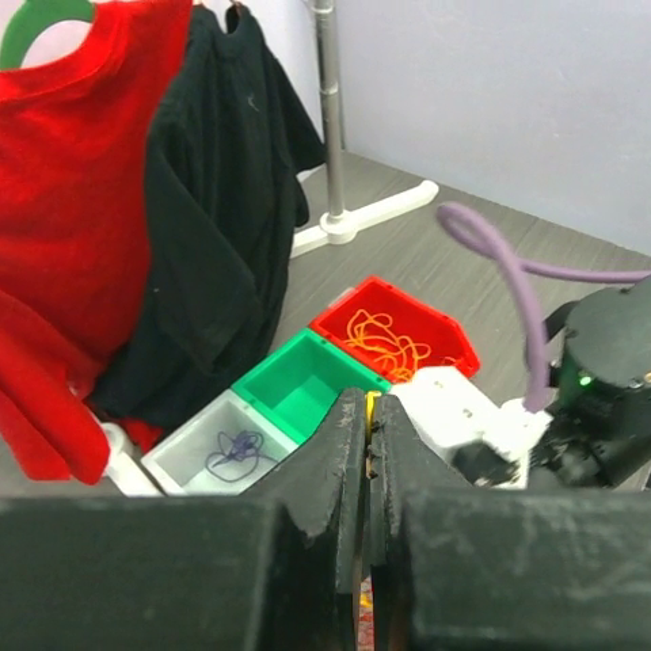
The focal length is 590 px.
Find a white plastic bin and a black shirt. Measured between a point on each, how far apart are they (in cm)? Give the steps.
White plastic bin: pixel (193, 450), depth ≈ 64.6 cm
Black shirt: pixel (232, 141), depth ≈ 60.2 cm
Gap across the image ≈ 33.2 cm
Depth gap = 64.6 − 60.2 = 4.4 cm
Straight-line distance = √(gap across the image² + depth gap²) = √(33.2² + 4.4²) = 33.5 cm
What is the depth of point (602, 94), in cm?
80.6
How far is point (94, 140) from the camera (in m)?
0.512
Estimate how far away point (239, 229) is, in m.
0.684
